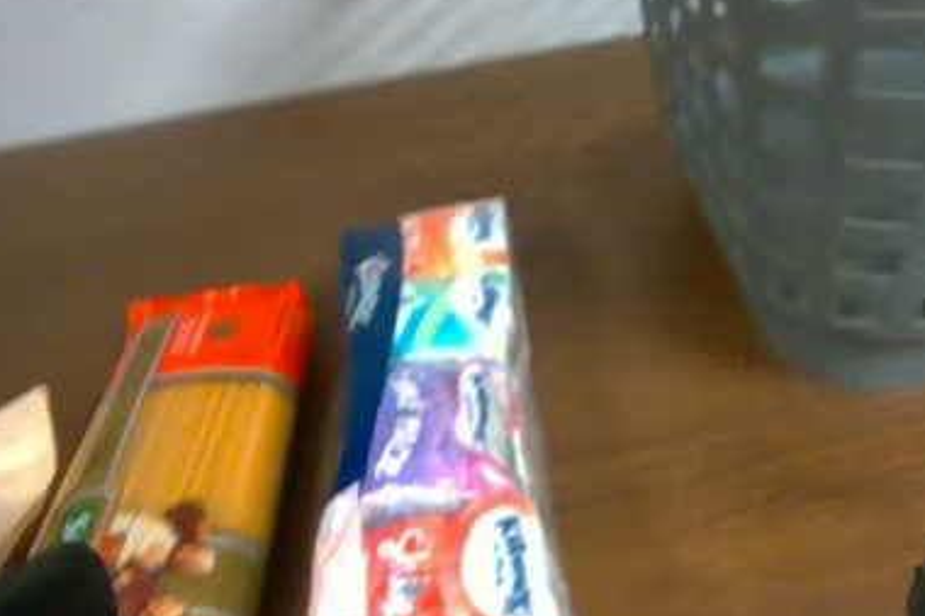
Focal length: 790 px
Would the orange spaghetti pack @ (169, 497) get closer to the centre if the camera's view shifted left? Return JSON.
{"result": "yes"}
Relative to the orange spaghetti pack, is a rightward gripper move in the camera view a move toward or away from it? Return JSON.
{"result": "away from"}
